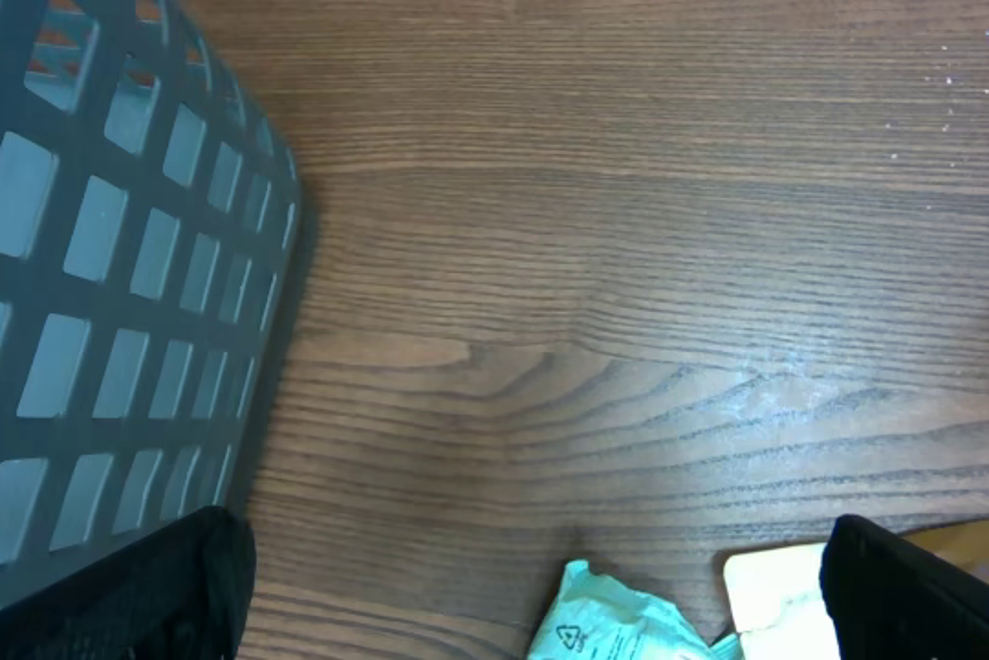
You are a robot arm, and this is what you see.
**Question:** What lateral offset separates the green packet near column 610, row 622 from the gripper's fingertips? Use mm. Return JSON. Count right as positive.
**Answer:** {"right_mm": 31}

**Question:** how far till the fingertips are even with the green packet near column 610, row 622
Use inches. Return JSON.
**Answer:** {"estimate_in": 3.5}

